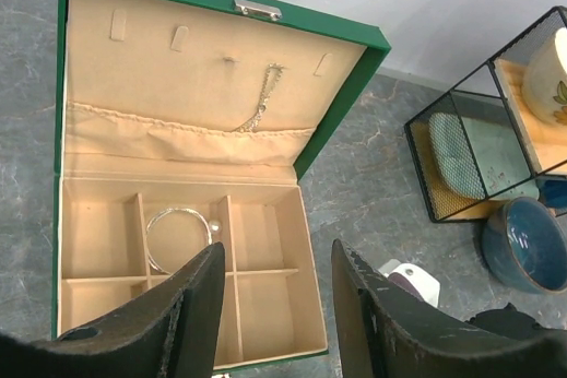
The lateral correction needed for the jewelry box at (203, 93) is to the left.
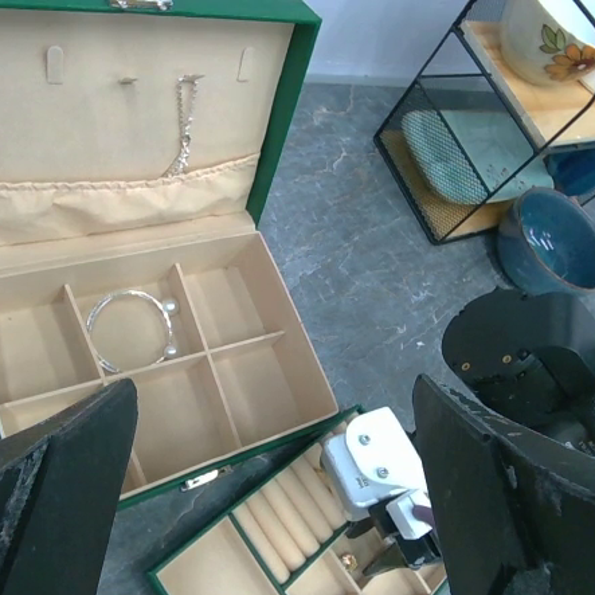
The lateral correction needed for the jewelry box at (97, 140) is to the left.
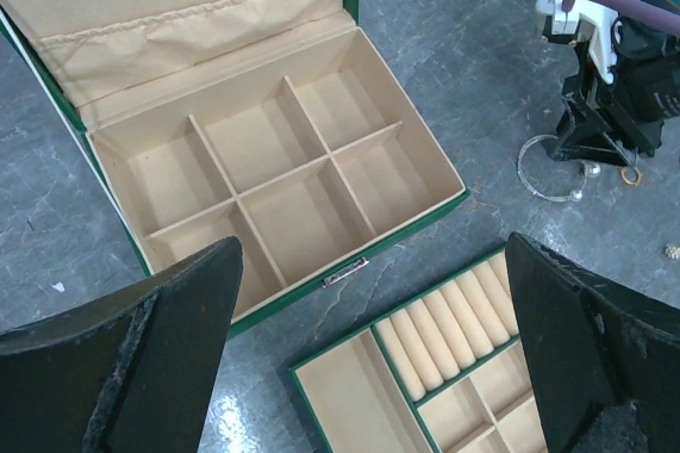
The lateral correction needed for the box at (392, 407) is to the right.
